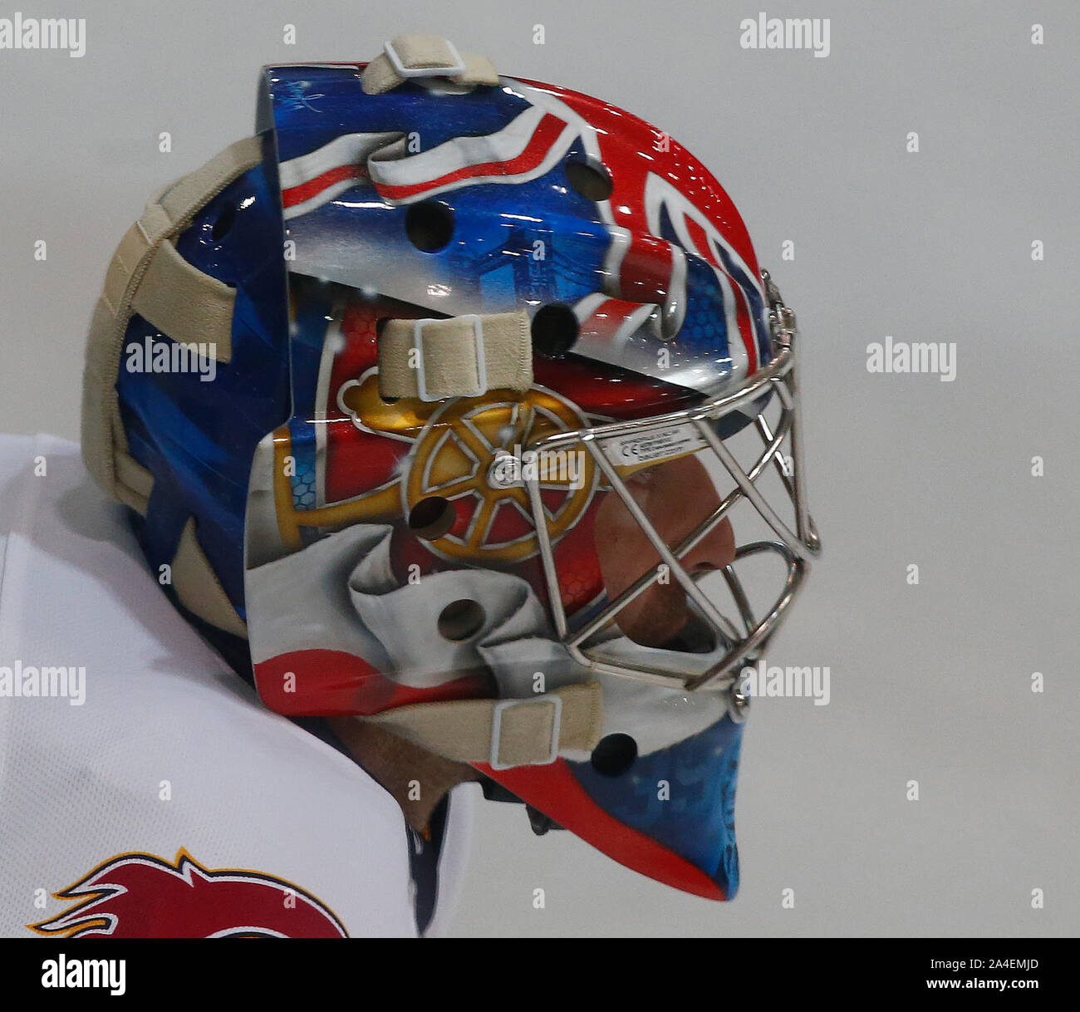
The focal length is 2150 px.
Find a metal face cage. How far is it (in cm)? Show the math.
Pixel: (743, 488)
Edge pixels: (640, 680), (785, 307)
Apparent span = sqrt((785 - 640)^2 + (680 - 307)^2) = 400 px
Real span: about 15.3 cm
Distance from the camera = focal length * real span / apparent span = 2150 * 15.3 / 400 = 82.2 cm
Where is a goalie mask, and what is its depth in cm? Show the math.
Pixel: (472, 439)
Edge pixels: (265, 76), (731, 892)
Apparent span = sqrt((731 - 265)^2 + (892 - 76)^2) = 940 px
Real span: about 34.7 cm
Distance from the camera = focal length * real span / apparent span = 2150 * 34.7 / 940 = 79.4 cm
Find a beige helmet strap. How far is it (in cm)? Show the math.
Pixel: (163, 306)
Edge pixels: (98, 484), (247, 137)
Apparent span = sqrt((247 - 98)^2 + (484 - 137)^2) = 378 px
Real span: about 14.0 cm
Distance from the camera = focal length * real span / apparent span = 2150 * 14.0 / 378 = 79.6 cm
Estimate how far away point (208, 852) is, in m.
0.742
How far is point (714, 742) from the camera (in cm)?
87.6
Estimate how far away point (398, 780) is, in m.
0.843
